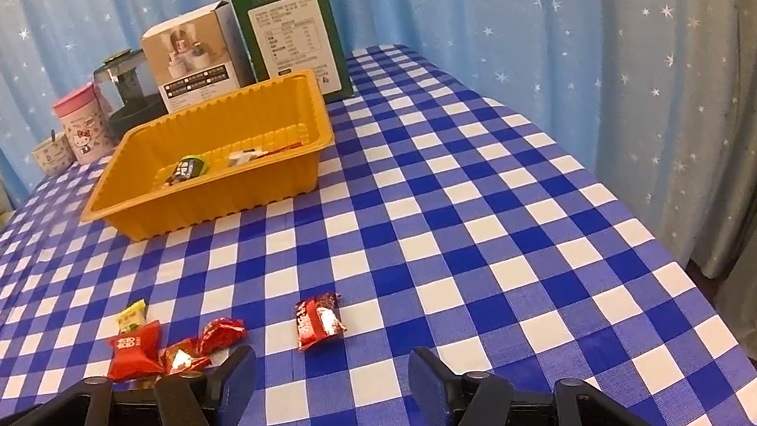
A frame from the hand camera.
Input: What width must the gripper clear to close on the red foil snack packet located at (319,322)? In m, please.
Output: 0.028
Input: i need the depth for the green pack located at (283,12)
In m, please.
Output: 0.509
